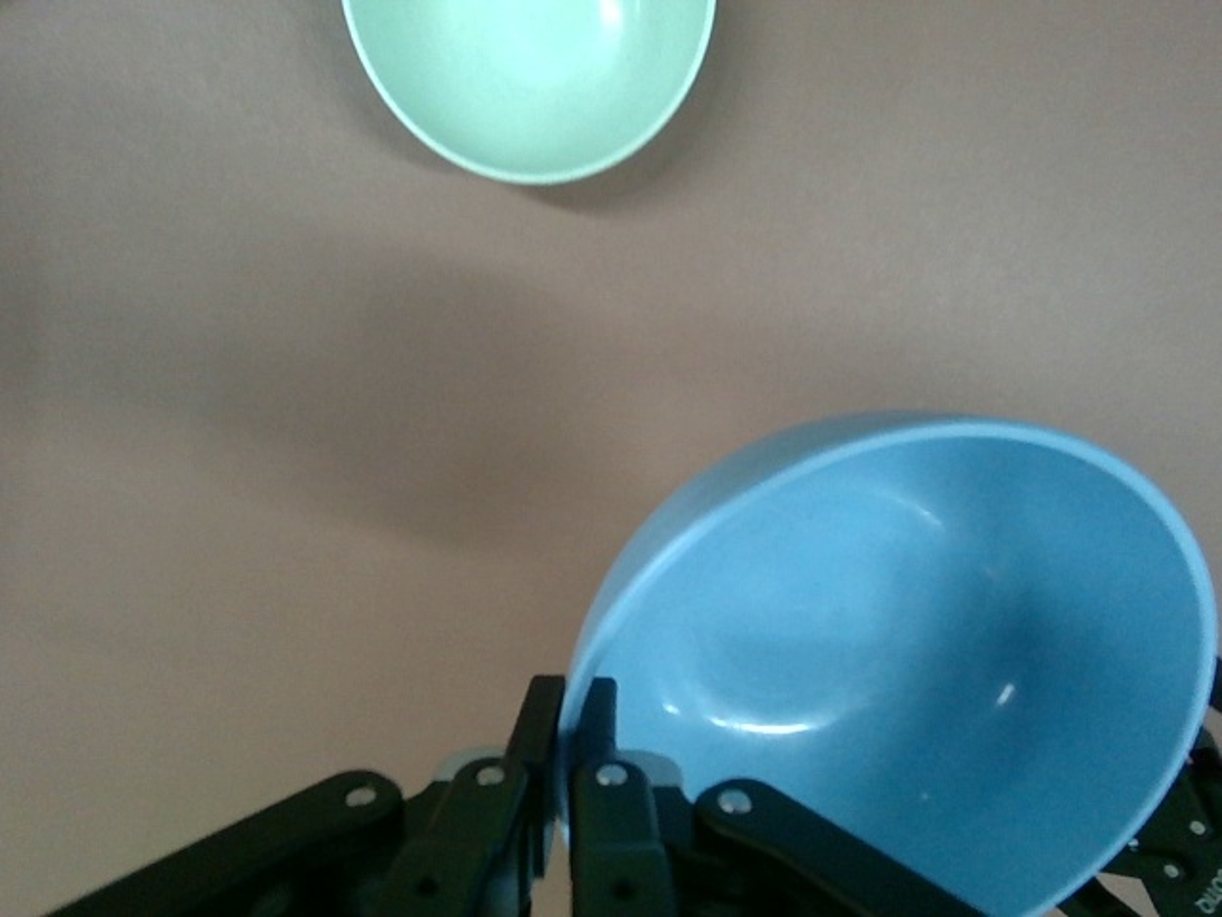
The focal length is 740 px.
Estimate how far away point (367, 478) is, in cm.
37.7
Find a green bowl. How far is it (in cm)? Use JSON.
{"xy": [527, 90], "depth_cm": 31.0}
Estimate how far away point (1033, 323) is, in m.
0.365
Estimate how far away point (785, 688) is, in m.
0.194
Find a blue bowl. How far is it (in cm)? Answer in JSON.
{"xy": [936, 625], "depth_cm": 18.6}
